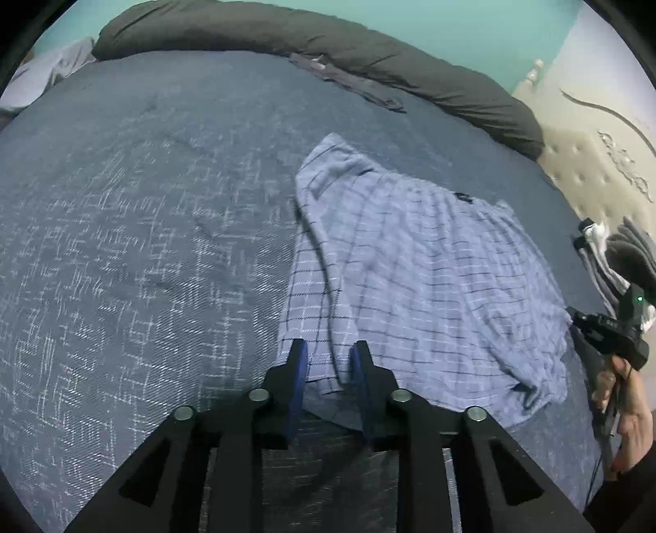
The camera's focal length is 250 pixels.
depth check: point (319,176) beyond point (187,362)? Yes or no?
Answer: yes
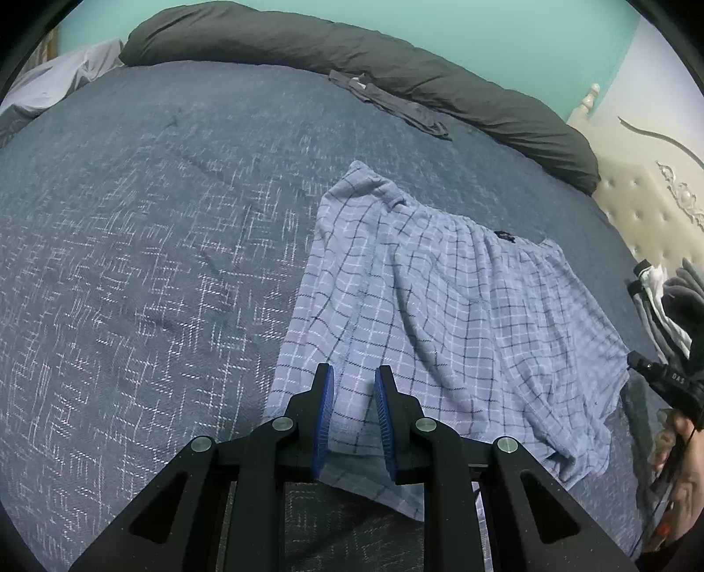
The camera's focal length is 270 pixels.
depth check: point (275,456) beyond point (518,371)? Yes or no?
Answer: no
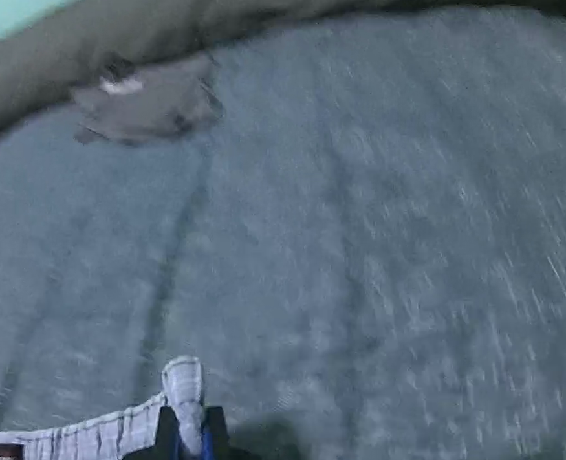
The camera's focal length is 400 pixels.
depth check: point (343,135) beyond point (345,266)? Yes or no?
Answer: yes
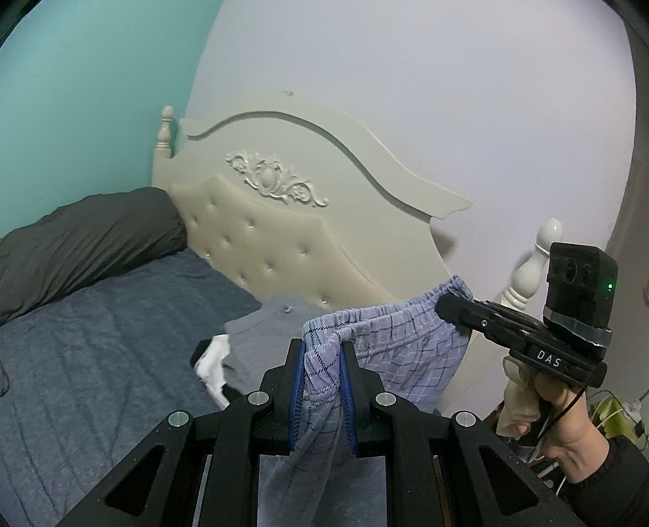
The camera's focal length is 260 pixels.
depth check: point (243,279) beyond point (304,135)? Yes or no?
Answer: yes
